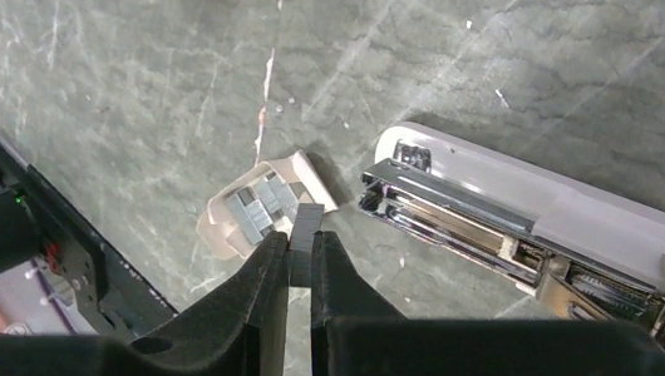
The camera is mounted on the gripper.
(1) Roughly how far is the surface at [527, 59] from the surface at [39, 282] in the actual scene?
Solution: 0.548 m
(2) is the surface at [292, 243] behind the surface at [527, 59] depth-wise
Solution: no
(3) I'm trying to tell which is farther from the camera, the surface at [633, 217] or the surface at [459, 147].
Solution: the surface at [459, 147]
